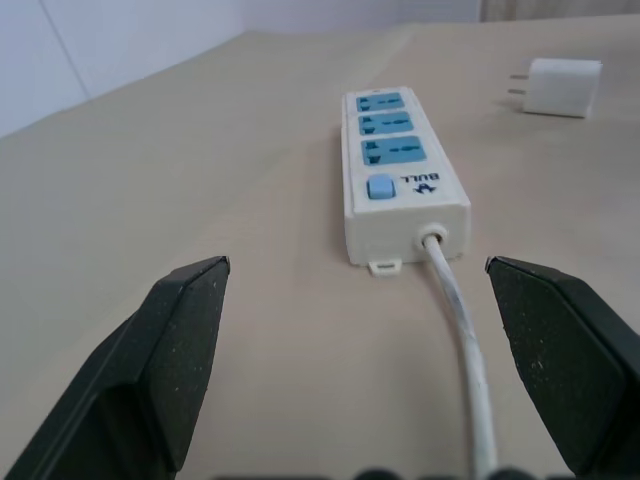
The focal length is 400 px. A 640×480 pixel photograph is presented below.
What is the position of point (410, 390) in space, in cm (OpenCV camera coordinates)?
(3.2, 5.3, 13.9)

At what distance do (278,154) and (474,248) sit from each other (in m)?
0.18

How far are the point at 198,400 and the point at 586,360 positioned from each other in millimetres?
71

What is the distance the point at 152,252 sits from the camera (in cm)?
23.5

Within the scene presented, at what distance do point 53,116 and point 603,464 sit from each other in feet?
2.11

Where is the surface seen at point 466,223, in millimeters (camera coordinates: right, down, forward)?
(65, -8, 176)

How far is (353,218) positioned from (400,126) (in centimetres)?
9.2

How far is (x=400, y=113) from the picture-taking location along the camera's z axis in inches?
10.00

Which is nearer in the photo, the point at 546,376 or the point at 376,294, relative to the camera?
the point at 546,376

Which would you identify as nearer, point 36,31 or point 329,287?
point 329,287

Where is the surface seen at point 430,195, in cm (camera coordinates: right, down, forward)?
(4.9, -2.0, 17.6)

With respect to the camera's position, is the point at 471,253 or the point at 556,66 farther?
the point at 556,66

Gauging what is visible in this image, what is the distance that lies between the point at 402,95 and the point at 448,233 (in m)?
0.14

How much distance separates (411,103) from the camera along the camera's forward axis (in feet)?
0.87

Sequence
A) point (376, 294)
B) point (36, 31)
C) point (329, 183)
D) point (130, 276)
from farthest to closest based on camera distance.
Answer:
1. point (36, 31)
2. point (329, 183)
3. point (130, 276)
4. point (376, 294)

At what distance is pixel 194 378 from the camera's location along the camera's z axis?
7.6 cm

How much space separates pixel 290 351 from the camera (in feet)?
0.53

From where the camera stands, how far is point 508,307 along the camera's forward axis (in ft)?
0.31

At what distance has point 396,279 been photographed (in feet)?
0.61

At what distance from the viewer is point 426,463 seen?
11.9 centimetres

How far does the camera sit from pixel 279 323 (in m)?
0.17

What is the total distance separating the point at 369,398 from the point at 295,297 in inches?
2.49

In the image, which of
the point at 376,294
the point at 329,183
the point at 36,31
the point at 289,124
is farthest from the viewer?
the point at 36,31
